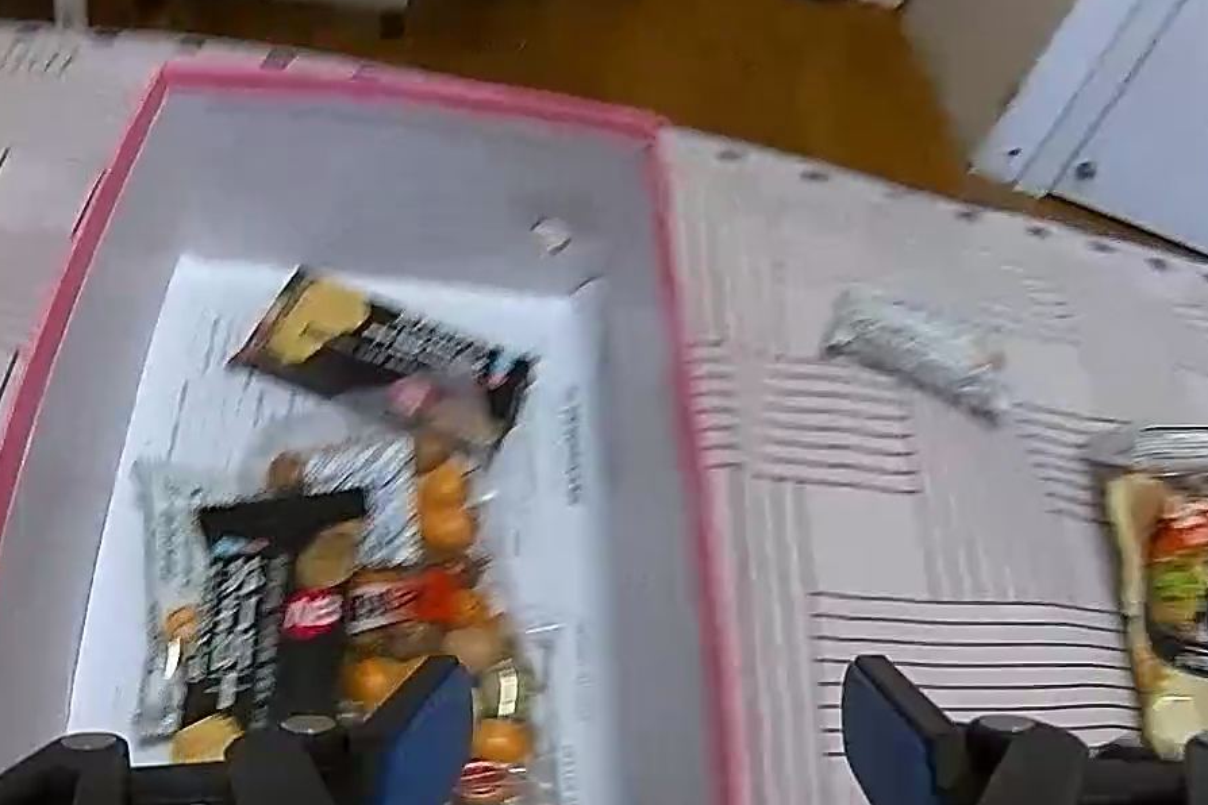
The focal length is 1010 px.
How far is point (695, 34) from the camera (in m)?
1.47
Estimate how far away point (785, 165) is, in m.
0.60
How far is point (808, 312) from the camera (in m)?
0.51
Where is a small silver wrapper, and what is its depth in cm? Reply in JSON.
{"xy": [892, 335], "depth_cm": 48.2}
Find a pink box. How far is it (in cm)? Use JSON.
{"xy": [516, 219], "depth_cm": 42.7}
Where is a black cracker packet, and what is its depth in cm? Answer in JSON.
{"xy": [322, 335], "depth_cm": 40.2}
